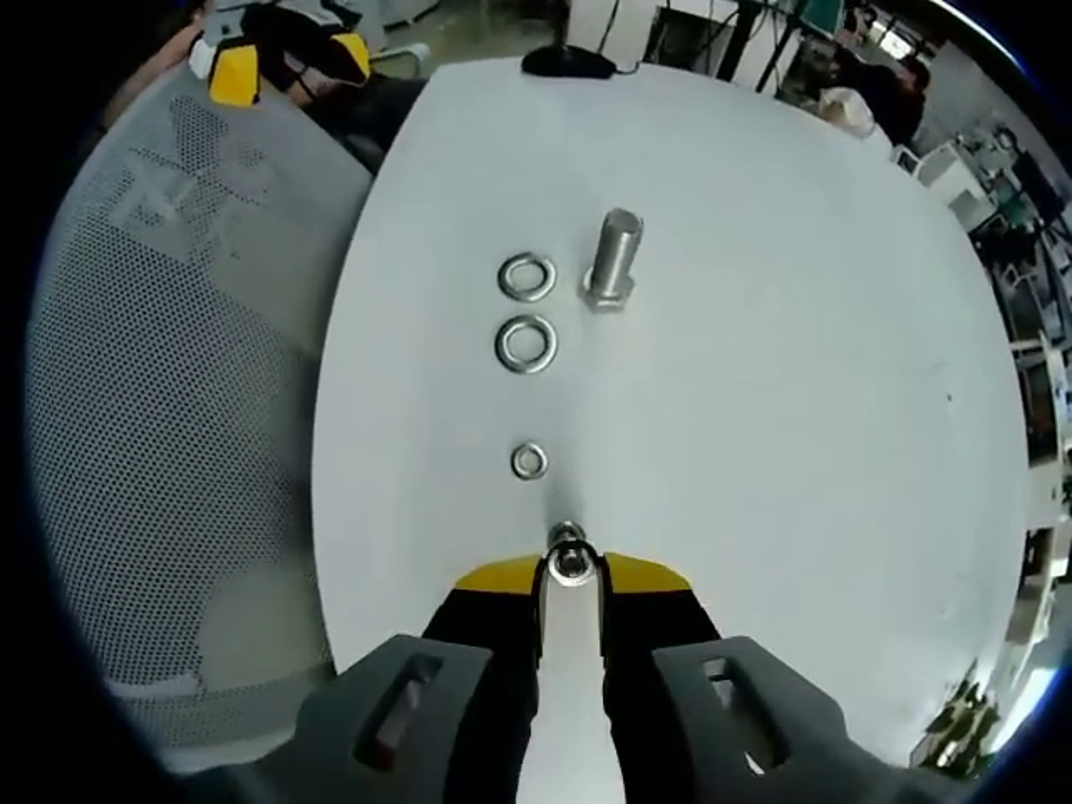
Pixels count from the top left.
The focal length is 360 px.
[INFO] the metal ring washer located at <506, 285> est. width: 3.4 centimetres
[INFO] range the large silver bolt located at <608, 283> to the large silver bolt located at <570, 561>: 14.1 centimetres
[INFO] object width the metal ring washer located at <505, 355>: 3.4 centimetres
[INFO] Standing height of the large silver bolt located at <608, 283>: 6.7 centimetres
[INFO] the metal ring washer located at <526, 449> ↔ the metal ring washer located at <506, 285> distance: 10.0 centimetres
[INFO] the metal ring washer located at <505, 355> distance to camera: 19.7 centimetres
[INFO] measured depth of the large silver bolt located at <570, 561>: 12.2 centimetres
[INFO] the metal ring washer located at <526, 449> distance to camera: 18.6 centimetres
